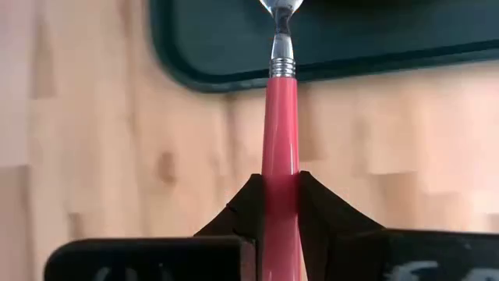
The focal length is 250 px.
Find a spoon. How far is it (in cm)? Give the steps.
Position in the image: (281, 264)
Edges: (263, 140), (297, 140)
Size in pixels = 297 - 263 = 34 px
Physical size: about 1.4 cm
Distance from the camera = focal length * physical size / size in pixels = 250 * 1.4 / 34 = 10.3 cm
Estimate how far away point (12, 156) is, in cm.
27.1
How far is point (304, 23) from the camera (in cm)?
23.2
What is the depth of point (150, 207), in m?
0.248
